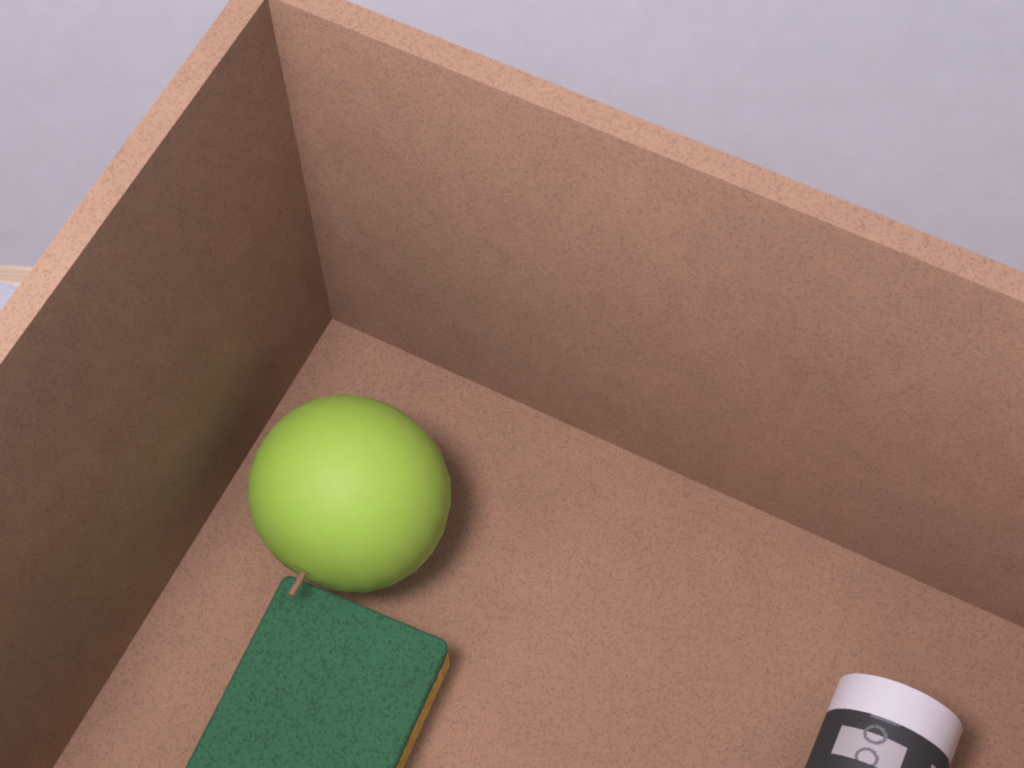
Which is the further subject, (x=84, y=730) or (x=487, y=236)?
(x=84, y=730)

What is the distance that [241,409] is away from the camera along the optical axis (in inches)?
24.14

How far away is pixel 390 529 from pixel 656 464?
13.9cm

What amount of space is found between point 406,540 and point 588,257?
5.14 inches

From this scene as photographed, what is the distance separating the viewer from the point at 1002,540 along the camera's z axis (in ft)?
1.832

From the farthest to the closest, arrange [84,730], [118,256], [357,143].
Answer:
1. [84,730]
2. [357,143]
3. [118,256]

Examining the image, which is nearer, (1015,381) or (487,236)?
(1015,381)

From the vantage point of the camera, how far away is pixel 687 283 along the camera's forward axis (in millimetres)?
508

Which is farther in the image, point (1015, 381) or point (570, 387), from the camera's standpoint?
point (570, 387)

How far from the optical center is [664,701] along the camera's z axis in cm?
59.8

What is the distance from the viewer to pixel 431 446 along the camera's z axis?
58.2 centimetres

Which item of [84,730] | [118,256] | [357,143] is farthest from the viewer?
[84,730]

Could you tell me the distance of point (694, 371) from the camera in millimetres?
558

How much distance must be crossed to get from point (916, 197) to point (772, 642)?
649 millimetres

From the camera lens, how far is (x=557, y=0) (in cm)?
98.8

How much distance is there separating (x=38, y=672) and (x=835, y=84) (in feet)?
2.379

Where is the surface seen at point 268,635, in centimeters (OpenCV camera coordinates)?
(-9.5, 9.8, 58.1)

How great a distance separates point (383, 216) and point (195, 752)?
21.5cm

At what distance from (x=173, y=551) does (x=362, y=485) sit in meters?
0.104

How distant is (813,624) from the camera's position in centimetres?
61.3

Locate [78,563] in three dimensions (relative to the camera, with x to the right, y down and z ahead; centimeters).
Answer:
(-15.4, 6.4, 52.5)

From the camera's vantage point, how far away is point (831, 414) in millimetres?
538

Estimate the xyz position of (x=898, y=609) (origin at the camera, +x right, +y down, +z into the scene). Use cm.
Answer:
(16.1, 9.4, 61.6)
